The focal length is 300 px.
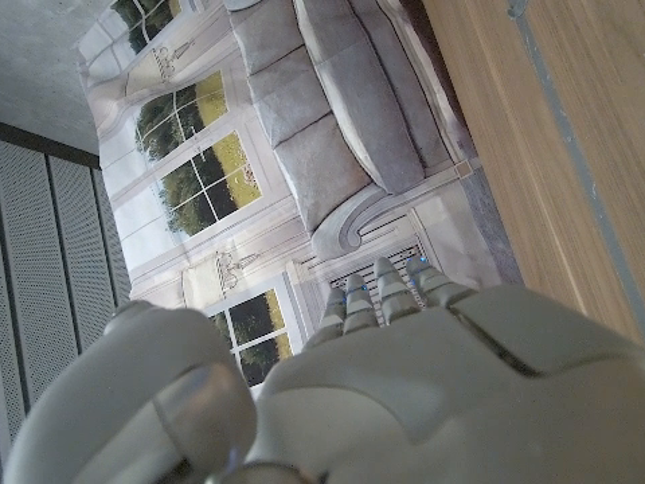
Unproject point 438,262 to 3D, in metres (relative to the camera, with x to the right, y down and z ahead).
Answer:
(0.212, 0.036, 0.559)

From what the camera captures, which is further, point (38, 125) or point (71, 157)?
point (71, 157)

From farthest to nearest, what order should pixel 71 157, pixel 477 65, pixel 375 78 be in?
pixel 71 157, pixel 375 78, pixel 477 65

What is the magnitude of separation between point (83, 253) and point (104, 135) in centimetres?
79.3

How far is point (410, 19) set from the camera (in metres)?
0.603

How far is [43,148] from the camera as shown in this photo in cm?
135.2

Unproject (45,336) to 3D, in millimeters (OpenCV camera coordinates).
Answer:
(-1054, 331, 1080)

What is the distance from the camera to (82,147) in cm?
148.4

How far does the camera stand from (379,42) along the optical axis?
61.0cm

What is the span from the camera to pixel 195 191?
695 mm

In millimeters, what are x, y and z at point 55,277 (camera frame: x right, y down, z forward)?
(-1111, 137, 1193)

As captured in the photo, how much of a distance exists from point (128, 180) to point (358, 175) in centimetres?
58.4

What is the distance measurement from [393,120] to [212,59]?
0.485 meters

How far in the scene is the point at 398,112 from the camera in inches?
23.30

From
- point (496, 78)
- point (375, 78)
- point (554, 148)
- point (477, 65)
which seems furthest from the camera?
point (375, 78)

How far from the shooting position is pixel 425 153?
58.0cm

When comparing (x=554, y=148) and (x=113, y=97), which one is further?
(x=113, y=97)

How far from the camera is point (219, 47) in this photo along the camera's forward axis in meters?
0.749

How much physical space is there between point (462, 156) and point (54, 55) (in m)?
1.348

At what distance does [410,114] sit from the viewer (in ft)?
1.930

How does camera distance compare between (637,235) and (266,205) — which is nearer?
(637,235)

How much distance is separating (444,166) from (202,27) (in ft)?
2.217

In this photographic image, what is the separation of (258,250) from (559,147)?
52.4 cm
